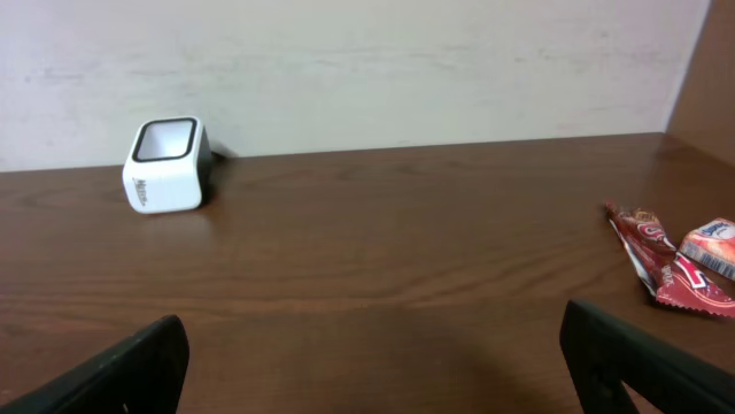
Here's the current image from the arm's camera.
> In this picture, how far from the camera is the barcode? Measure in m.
0.33 m.
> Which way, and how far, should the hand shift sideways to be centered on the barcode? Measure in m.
0.32 m to the right.
